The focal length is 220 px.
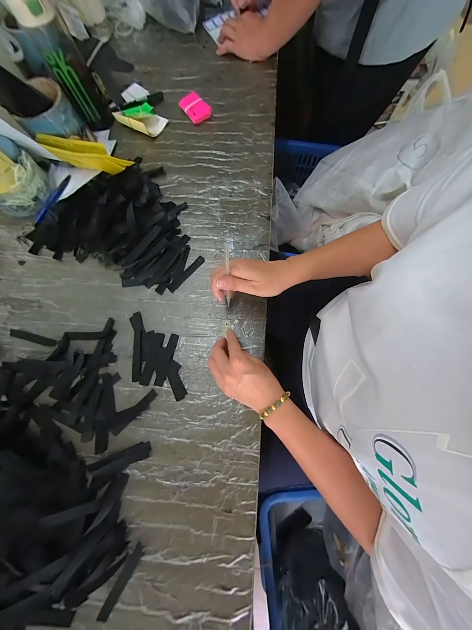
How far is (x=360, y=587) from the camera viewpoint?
16.20 inches

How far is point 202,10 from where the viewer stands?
23.65 inches

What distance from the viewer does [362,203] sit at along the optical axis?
1.997ft

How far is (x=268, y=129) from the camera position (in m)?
0.50

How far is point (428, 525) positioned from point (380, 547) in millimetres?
152

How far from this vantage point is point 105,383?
1.274 feet

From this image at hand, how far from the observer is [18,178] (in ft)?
1.39

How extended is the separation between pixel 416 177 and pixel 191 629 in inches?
36.90

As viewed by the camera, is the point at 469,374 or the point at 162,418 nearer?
the point at 469,374

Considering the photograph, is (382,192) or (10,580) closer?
(10,580)

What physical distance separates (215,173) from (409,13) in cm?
54.0

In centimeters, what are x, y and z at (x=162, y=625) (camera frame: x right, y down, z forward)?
(-10.1, 42.3, 30.4)

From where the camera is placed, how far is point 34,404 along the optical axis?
0.39m

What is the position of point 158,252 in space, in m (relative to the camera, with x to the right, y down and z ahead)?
(-0.153, -0.124, 0.438)

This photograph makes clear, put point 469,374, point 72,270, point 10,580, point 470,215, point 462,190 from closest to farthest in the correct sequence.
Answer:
point 469,374
point 470,215
point 462,190
point 10,580
point 72,270

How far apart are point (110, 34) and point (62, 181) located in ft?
1.59

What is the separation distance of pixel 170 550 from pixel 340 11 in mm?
1124

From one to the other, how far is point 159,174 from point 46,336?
40.2 centimetres

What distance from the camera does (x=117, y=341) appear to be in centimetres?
40.7

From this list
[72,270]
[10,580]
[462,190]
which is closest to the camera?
[462,190]

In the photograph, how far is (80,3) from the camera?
0.53m

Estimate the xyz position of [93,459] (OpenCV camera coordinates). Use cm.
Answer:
(-22.8, 23.0, 35.6)
